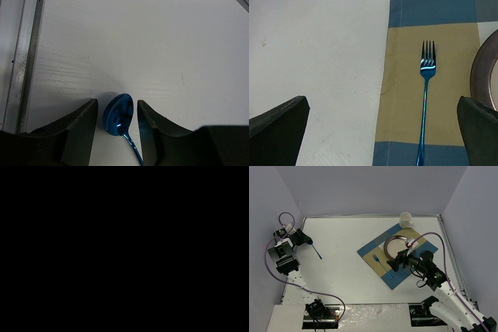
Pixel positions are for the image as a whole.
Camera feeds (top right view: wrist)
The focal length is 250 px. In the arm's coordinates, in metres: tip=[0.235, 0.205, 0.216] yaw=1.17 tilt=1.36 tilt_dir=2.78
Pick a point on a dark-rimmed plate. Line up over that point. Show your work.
Dark-rimmed plate: at (482, 73)
Spot straight below the gripper: (418, 157)
Error right in the picture ≈ 0.097 m
Error up in the picture ≈ 0.102 m
Picture right, in the arm's axes = (cos(yaw), sin(yaw)) = (cos(1.17), sin(1.17)) = (0.390, 0.921)
Picture up, in the arm's axes = (-sin(yaw), cos(yaw)) = (-0.921, 0.390)
Move = error right × picture right + error up × picture up = 0.097 × (0.390, 0.921) + 0.102 × (-0.921, 0.390) = (-0.056, 0.129) m
New position = tip + move = (0.235, 0.205) + (-0.056, 0.129) = (0.179, 0.334) m
Length of the move = √((-0.056)² + 0.129²) = 0.141 m
Already lined up (within 0.02 m)? 0.141 ≥ 0.02, so no
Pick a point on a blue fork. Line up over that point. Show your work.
Blue fork: at (423, 111)
Spot straight below the gripper: (418, 157)
Error right in the picture ≈ 0.011 m
Error up in the picture ≈ 0.061 m
Picture right, in the arm's axes = (cos(yaw), sin(yaw)) = (cos(1.17), sin(1.17)) = (0.390, 0.921)
Picture up, in the arm's axes = (-sin(yaw), cos(yaw)) = (-0.921, 0.390)
Move = error right × picture right + error up × picture up = 0.011 × (0.390, 0.921) + 0.061 × (-0.921, 0.390) = (-0.052, 0.034) m
New position = tip + move = (0.235, 0.205) + (-0.052, 0.034) = (0.183, 0.239) m
Length of the move = √((-0.052)² + 0.034²) = 0.062 m
Already lined up (within 0.02 m)? 0.062 ≥ 0.02, so no
